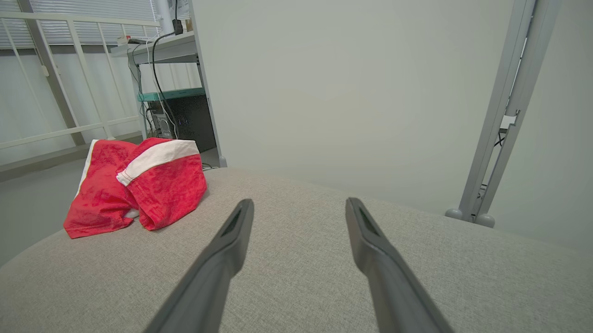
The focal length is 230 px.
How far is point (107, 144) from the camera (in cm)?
43.9
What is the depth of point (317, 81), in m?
0.691
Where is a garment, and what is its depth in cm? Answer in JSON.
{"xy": [138, 185], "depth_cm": 37.0}
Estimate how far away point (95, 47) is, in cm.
203.5
